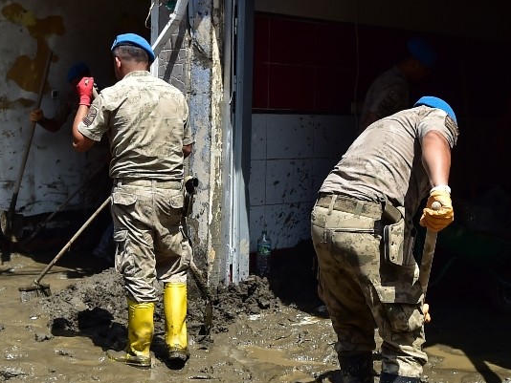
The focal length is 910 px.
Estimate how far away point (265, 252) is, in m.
7.113
